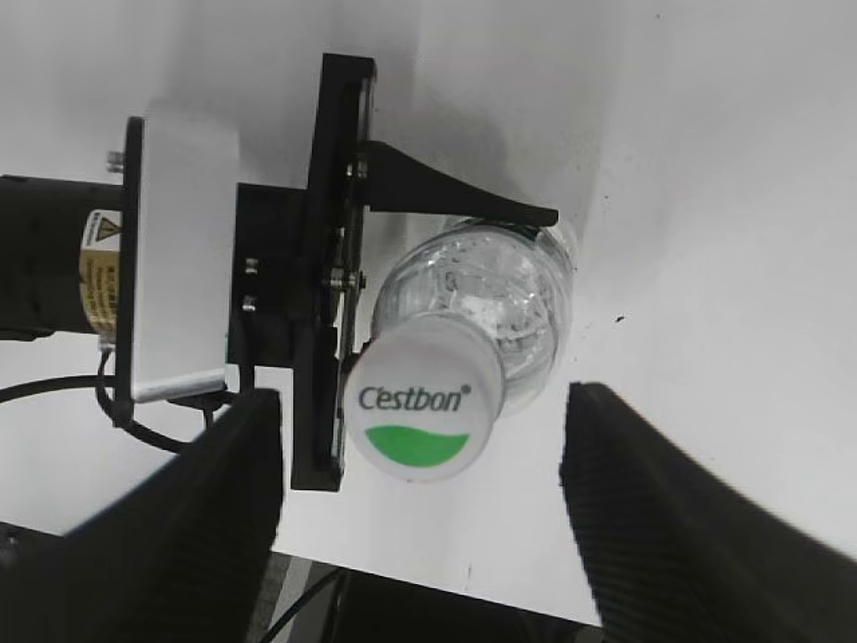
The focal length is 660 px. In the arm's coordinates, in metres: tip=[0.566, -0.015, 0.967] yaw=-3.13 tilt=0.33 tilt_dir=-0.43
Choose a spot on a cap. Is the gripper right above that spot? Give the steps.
Cap: pixel (417, 410)
Going straight down, the gripper lands at: (431, 425)
Error right in the picture ≈ -0.003 m
Error up in the picture ≈ 0.003 m
Picture right, in the arm's axes = (cos(yaw), sin(yaw)) = (cos(-3.13), sin(-3.13)) = (-1.000, -0.012)
Picture up, in the arm's axes = (-sin(yaw), cos(yaw)) = (0.012, -1.000)
Move = error right × picture right + error up × picture up = -0.003 × (-1.000, -0.012) + 0.003 × (0.012, -1.000) = (0.003, -0.003) m
Goal = tip + move = (0.566, -0.015) + (0.003, -0.003) = (0.569, -0.018) m
Length of the move = √(0.003² + (-0.003)²) = 0.004 m
Lined up (within 0.02 m)? 0.004 < 0.02, so yes
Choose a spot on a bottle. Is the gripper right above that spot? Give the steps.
Bottle: pixel (496, 302)
Going straight down, the gripper lands at: (431, 425)
Error right in the picture ≈ 0.001 m
Error up in the picture ≈ 0.007 m
Picture right, in the arm's axes = (cos(yaw), sin(yaw)) = (cos(-3.13), sin(-3.13)) = (-1.000, -0.012)
Picture up, in the arm's axes = (-sin(yaw), cos(yaw)) = (0.012, -1.000)
Move = error right × picture right + error up × picture up = 0.001 × (-1.000, -0.012) + 0.007 × (0.012, -1.000) = (-0.001, -0.007) m
Goal = tip + move = (0.566, -0.015) + (-0.001, -0.007) = (0.565, -0.022) m
Length of the move = √((-0.001)² + (-0.007)²) = 0.007 m
Lined up (within 0.02 m)? 0.007 < 0.02, so yes
